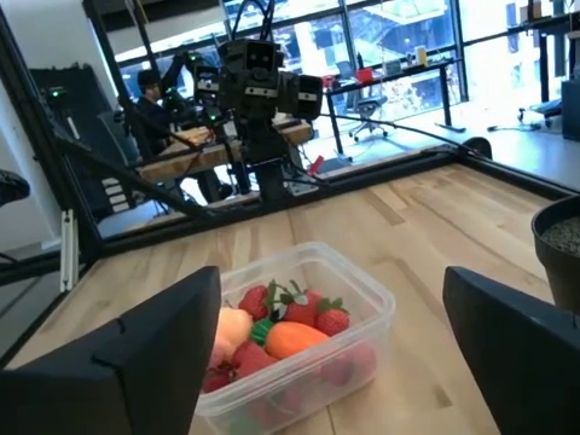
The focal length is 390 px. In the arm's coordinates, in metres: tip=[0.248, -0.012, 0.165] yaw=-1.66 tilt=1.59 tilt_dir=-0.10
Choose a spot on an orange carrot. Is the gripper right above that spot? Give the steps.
Orange carrot: at (293, 341)
Where the gripper would land: below the picture
Gap right in the picture ≈ -0.056 m
Gap up in the picture ≈ 0.176 m
Picture right, in the arm's axes = (cos(yaw), sin(yaw)) = (cos(-1.66), sin(-1.66)) = (-0.089, -0.996)
Picture up, in the arm's axes = (-sin(yaw), cos(yaw)) = (0.996, -0.089)
Move = gap right × picture right + gap up × picture up = -0.056 × (-0.089, -0.996) + 0.176 × (0.996, -0.089) = (0.180, 0.040) m
New position = tip + move = (0.248, -0.012) + (0.180, 0.040) = (0.428, 0.028) m
Length of the move = √(0.180² + 0.040²) = 0.184 m
Lined up (within 0.02 m)? 0.184 ≥ 0.02, so no
